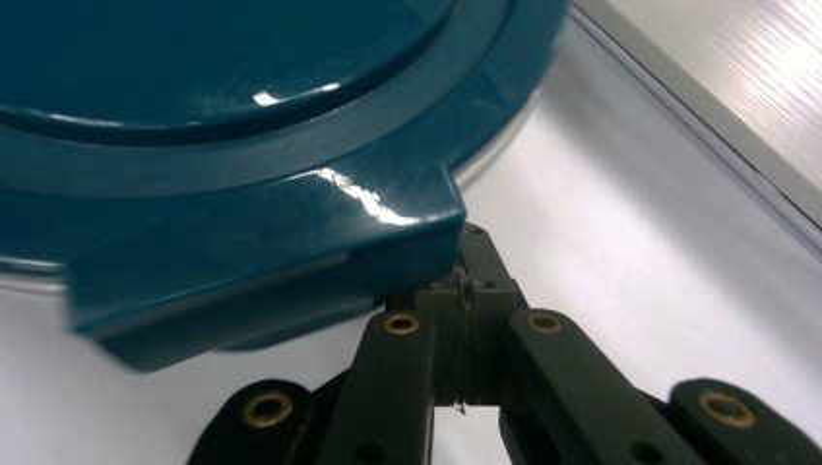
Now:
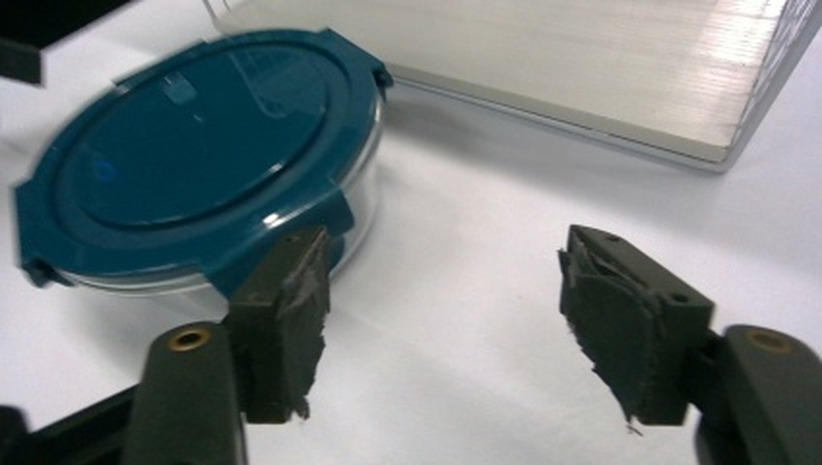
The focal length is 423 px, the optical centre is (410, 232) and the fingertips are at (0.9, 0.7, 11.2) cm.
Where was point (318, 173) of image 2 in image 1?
[421, 146]
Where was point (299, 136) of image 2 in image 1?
[391, 38]
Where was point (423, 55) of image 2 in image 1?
out of view
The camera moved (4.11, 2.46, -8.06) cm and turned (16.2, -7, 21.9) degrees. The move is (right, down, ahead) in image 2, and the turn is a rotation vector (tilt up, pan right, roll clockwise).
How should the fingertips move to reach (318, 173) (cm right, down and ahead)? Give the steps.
In image 1: (421, 146)
Lens distortion: small
Without the rotation = (421, 146) rotated by (-16.2, 7, -21.9) degrees = (461, 256)
Shift in x = 461 − 318 = 143 px
Pixels from centre = 461 − 410 = 51 px
Depth = (focal length × move right − pixels from centre × move ahead) / shift = (423 × 4.11 − 51 × (-8.06)) / 143 = (1738.53 − (-411.06)) / 143 = 2149.59 / 143 = 15.0 cm
Right of the camera = (x − centre x) × depth / focal length = (318 − 410) × 15.0 / 423 = -3.3 cm
Down from the camera = (y − centre y) × depth / focal length = (173 − 232) × 15.0 / 423 = -2.1 cm
Offset = (right, down, depth) − fingertips = (-3.3, -2.1, 15.0) − (0.9, 0.7, 11.2) = (-4.2, -2.8, 3.8) cm
Between the fingers? no
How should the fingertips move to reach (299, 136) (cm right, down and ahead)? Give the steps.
In image 1: (391, 38)
Lens distortion: small
Without the rotation = (391, 38) rotated by (-16.2, 7, -21.9) degrees = (398, 177)
Shift in x = 398 − 299 = 99 px
Pixels from centre = 398 − 410 = -12 px
Depth = (focal length × move right − pixels from centre × move ahead) / shift = (423 × 4.11 − (-12) × (-8.06)) / 99 = (1738.53 − 96.72) / 99 = 1641.81 / 99 = 16.6 cm
Right of the camera = (x − centre x) × depth / focal length = (299 − 410) × 16.6 / 423 = -4.4 cm
Down from the camera = (y − centre y) × depth / focal length = (136 − 232) × 16.6 / 423 = -3.8 cm
Offset = (right, down, depth) − fingertips = (-4.4, -3.8, 16.6) − (0.9, 0.7, 11.2) = (-5.3, -4.5, 5.4) cm
Between the fingers? no
